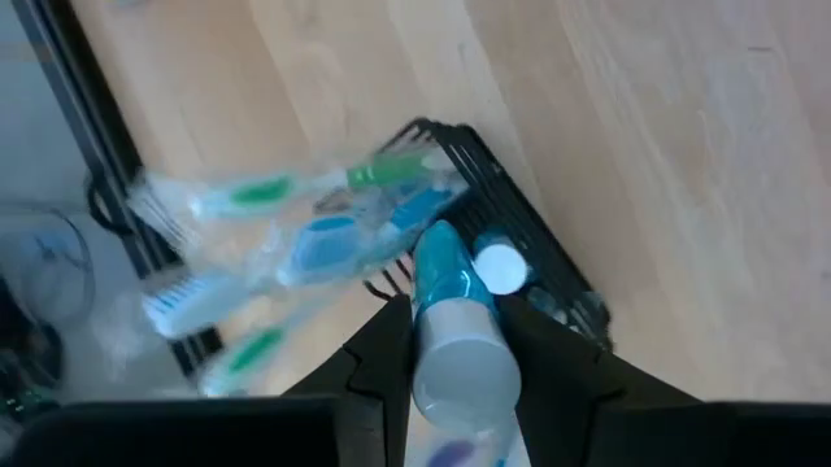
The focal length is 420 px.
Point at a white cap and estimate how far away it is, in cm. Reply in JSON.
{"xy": [465, 382], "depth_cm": 8.1}
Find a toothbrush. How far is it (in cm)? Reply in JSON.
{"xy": [255, 196], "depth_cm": 12.2}
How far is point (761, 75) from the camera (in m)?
0.223
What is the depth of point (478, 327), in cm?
8.5
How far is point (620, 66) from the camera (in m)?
0.241
